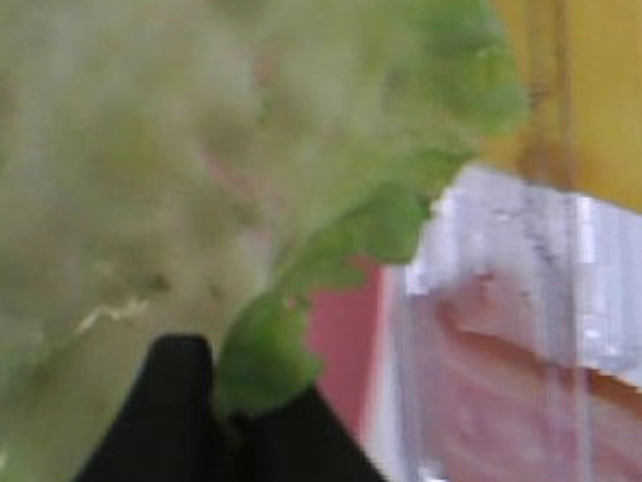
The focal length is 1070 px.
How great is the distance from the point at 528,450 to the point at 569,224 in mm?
53

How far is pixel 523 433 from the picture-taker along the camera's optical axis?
241 mm

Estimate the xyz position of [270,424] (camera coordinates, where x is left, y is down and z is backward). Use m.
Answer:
(0.005, 0.016, -0.097)

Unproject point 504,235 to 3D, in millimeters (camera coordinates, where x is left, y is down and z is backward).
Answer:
(-39, -1, -236)

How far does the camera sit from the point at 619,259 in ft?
1.109

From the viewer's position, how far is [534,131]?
0.219 metres

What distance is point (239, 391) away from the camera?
0.340ft

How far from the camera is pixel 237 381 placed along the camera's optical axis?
4.16 inches

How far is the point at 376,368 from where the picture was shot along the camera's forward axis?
21.4 centimetres

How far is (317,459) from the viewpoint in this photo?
0.301 feet

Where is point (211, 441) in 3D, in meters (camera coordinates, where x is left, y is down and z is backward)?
(0.010, 0.019, -0.103)

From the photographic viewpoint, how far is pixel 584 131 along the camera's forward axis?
0.208 m

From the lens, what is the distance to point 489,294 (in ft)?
0.801
